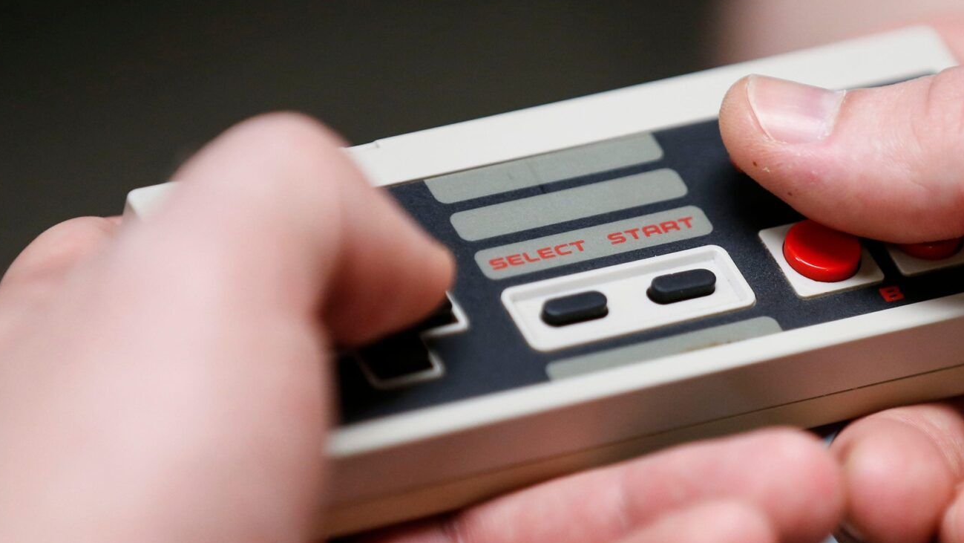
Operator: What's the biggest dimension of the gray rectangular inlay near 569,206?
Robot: close to 3cm
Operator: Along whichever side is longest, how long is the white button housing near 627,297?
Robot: Around 3cm, longest side.
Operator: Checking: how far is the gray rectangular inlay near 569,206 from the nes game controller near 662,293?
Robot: It comes to 2cm.
